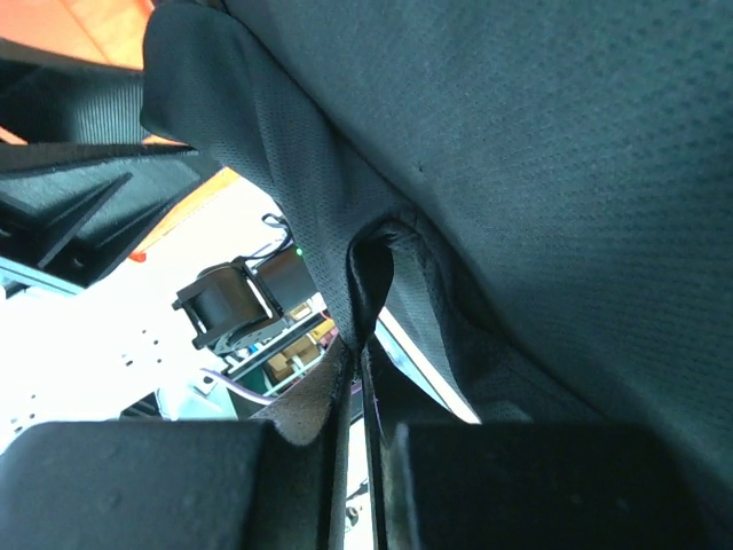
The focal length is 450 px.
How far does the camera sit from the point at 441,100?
0.258 ft

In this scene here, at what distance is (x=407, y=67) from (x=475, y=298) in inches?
2.34

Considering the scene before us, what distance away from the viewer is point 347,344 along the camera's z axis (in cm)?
12.1

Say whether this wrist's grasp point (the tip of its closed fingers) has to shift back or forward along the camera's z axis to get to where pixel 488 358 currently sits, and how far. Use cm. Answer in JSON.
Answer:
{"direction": "back", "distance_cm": 3.8}

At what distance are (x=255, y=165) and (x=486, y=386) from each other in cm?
9.7

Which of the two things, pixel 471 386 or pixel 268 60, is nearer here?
pixel 471 386

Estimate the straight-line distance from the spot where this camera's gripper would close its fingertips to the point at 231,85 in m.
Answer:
0.099

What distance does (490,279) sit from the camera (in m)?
0.103

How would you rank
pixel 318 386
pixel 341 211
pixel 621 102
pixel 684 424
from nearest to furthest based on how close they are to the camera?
pixel 621 102, pixel 684 424, pixel 318 386, pixel 341 211

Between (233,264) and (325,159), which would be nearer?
(325,159)

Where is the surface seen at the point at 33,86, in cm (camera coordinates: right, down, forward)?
(-13.2, -7.5, 17.7)

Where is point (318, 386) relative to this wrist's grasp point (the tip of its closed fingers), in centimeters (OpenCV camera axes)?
(-0.8, 0.3, -5.8)

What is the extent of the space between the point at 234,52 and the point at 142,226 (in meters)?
0.080

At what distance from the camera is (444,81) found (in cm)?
7.5

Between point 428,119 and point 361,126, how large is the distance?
39 mm

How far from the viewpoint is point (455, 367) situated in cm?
11.4

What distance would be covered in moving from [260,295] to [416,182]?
381mm

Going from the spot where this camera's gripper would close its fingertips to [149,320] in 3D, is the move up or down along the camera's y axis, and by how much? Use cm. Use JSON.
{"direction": "down", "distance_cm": 3.0}

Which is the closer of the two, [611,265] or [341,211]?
[611,265]

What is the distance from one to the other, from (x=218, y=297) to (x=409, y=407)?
1.296 ft

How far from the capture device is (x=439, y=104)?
80mm

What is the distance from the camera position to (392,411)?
77mm

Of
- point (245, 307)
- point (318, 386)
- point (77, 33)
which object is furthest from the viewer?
point (245, 307)

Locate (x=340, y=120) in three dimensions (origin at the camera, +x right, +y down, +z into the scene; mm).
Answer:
(-6, -46, 135)

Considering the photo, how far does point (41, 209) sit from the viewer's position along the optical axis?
6.29 inches

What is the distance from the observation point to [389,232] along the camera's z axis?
12.2 centimetres

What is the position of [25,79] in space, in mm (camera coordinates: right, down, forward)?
(-133, -77, 174)
